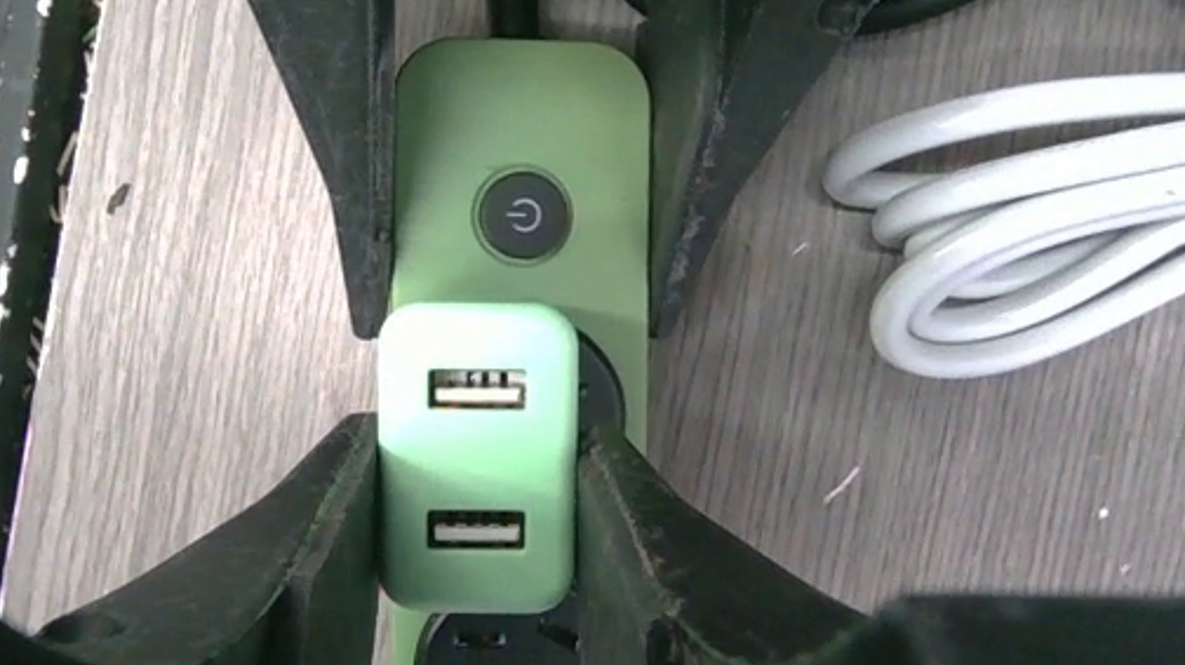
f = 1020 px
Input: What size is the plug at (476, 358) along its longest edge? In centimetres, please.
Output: 3.9
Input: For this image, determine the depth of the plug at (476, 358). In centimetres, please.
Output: 12.9
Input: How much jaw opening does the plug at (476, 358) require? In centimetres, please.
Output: 2.4
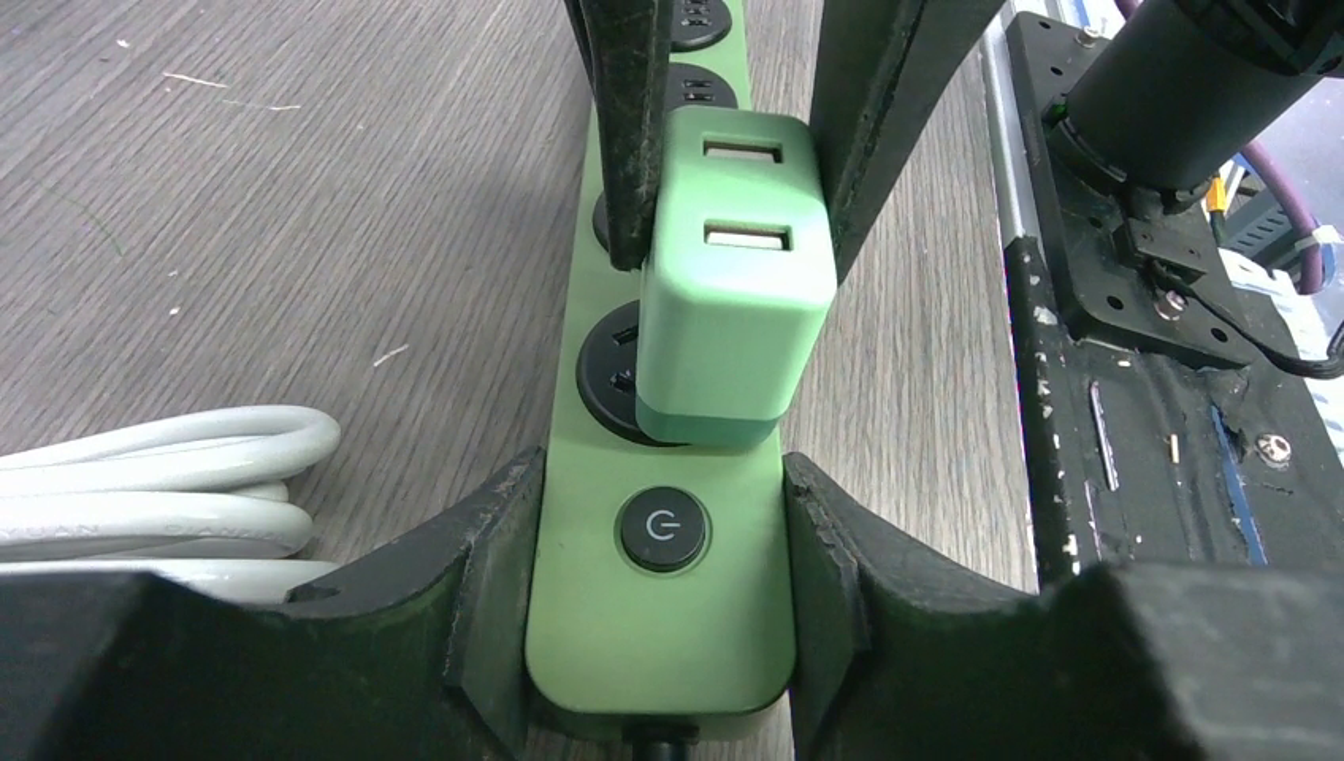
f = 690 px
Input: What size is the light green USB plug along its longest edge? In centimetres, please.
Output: 5.8
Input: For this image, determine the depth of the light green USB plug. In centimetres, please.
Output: 9.5
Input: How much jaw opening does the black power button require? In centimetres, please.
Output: 1.5
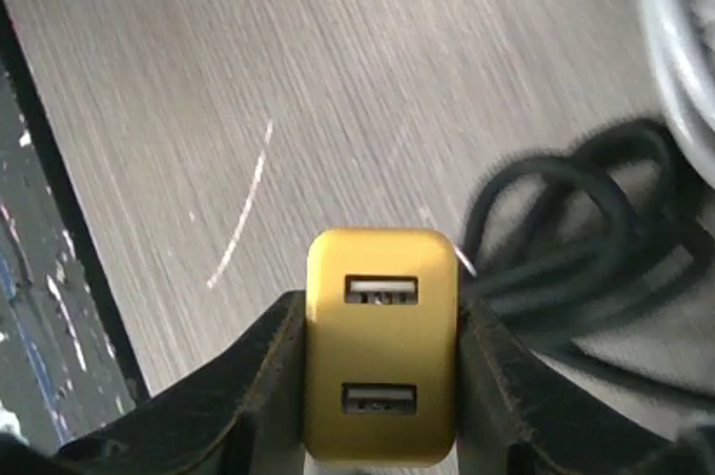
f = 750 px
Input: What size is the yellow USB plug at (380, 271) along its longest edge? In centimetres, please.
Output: 3.9
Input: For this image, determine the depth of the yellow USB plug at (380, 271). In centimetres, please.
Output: 12.4
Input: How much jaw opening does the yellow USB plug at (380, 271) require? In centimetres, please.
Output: 2.4
